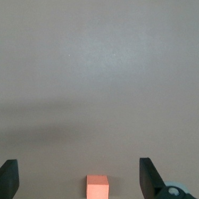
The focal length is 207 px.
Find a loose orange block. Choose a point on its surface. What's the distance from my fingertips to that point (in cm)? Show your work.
Where the fingertips would meet: pixel (79, 160), depth ≈ 16.4 cm
Loose orange block: pixel (97, 189), depth ≈ 59.0 cm
Ahead = object depth - fingertip depth = 59.0 - 16.4 = 42.6 cm
Right of the fingertips ≈ 2.3 cm
Down from the fingertips ≈ 23.9 cm
Straight-line distance = √(ahead² + right² + down²) = √(42.6² + 2.3² + 23.9²) = 48.9 cm
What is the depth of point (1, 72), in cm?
60.5
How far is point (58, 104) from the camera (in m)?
0.62
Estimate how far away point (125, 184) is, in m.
0.65
